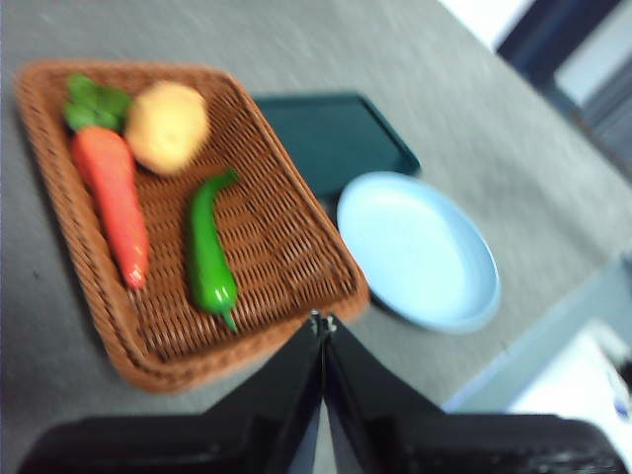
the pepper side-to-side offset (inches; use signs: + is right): -3.3
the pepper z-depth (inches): 13.3
